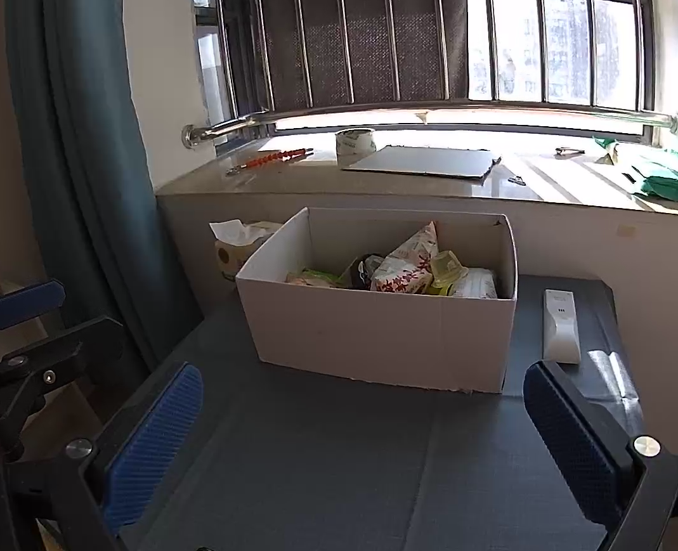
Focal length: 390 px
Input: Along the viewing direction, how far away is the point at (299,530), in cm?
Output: 27.4cm
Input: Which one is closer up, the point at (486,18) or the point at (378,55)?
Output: the point at (486,18)
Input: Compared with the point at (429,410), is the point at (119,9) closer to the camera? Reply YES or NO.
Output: NO
